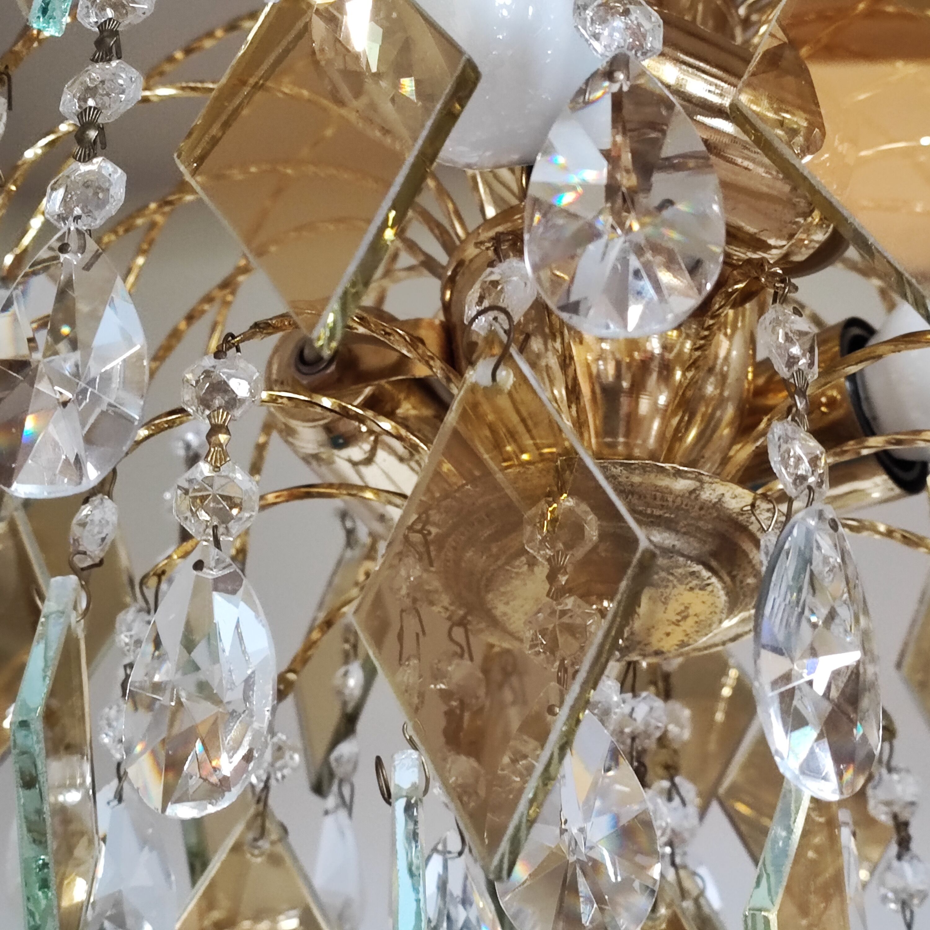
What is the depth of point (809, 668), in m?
0.142
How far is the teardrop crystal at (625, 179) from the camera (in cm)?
14.1
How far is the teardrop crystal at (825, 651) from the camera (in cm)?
14.9
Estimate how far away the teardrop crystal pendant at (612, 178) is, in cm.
14.1
